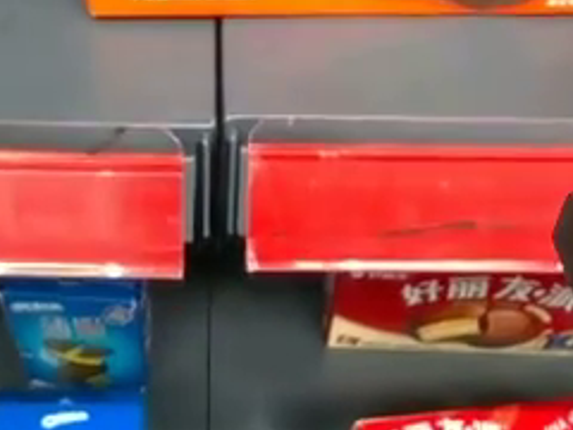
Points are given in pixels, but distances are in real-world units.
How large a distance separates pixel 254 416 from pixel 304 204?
1.339 ft

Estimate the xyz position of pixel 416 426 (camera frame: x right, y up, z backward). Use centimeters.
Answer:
(8.2, -13.6, -50.7)

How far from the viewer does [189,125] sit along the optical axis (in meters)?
0.238

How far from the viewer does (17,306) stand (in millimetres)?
523

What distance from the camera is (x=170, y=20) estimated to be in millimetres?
271

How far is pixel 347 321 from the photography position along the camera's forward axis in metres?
0.639

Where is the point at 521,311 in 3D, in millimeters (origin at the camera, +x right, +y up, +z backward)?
(182, -76, -631)

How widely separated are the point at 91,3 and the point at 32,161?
0.064 m

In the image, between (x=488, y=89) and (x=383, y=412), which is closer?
(x=488, y=89)

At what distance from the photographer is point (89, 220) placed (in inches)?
9.58

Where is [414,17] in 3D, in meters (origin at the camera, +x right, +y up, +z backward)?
(0.043, 0.069, -0.279)

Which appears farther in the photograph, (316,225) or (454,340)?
(454,340)

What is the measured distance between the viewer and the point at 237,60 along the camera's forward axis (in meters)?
0.258

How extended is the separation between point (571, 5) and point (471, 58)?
1.78 inches

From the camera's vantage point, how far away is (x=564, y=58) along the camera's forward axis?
0.269 meters

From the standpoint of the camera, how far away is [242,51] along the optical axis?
262 mm

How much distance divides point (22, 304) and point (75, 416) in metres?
0.095

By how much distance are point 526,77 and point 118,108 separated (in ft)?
0.430

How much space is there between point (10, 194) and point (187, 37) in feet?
0.265

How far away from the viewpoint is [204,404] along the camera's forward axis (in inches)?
24.30
